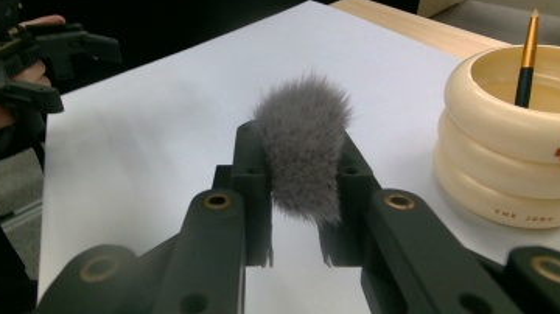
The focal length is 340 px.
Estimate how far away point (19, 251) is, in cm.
107.4
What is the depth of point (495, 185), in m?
0.22
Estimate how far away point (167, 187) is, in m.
0.34
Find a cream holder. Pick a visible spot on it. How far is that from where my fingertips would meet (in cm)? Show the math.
Where the fingertips would meet: pixel (284, 146), depth ≈ 11.2 cm
Cream holder: pixel (511, 150), depth ≈ 20.0 cm
Ahead = object depth − fingertip depth = 20.0 − 11.2 = 8.8 cm
Right of the fingertips ≈ 14.3 cm
Down from the fingertips ≈ 0.8 cm
Distance = √(ahead² + right² + down²) = √(8.8² + 14.3² + 0.8²) = 16.8 cm
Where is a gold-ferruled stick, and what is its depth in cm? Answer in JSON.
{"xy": [525, 83], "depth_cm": 23.1}
